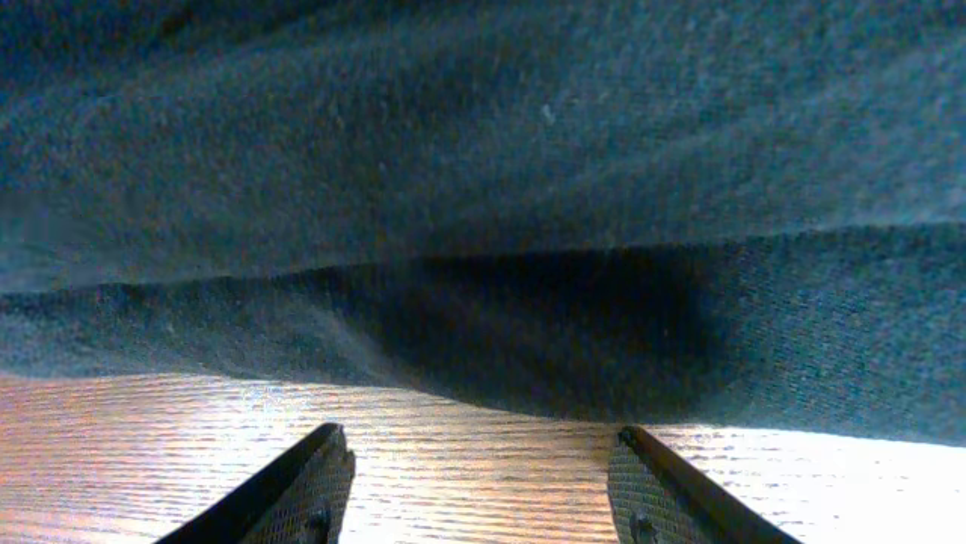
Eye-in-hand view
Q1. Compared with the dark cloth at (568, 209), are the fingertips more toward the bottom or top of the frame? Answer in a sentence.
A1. The fingertips are nearer the bottom of the frame than the dark cloth at (568, 209).

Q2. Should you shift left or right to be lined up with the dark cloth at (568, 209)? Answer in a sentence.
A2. I'd say right.

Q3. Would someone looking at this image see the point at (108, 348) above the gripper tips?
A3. Yes.

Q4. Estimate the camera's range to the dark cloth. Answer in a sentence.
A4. I'd estimate 6.2 cm.

